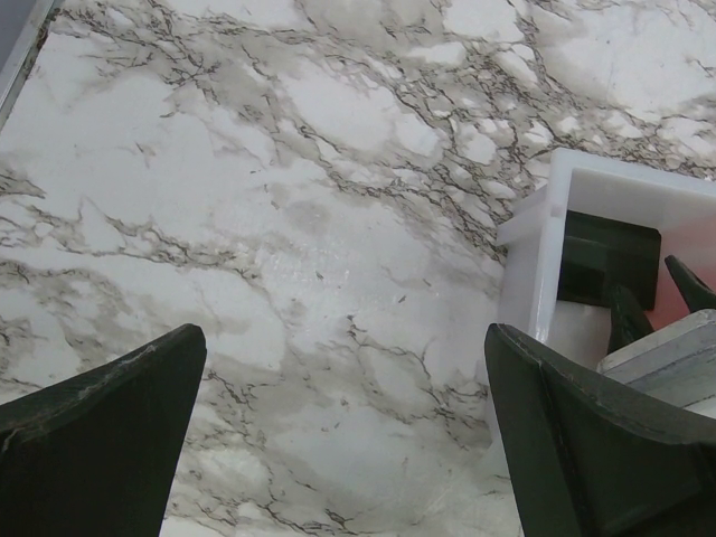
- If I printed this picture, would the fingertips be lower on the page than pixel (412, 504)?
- No.
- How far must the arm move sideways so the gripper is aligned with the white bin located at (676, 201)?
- 18.1 cm right.
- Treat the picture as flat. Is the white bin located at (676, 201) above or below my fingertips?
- Above.
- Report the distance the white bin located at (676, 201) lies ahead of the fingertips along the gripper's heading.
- 12.3 cm.
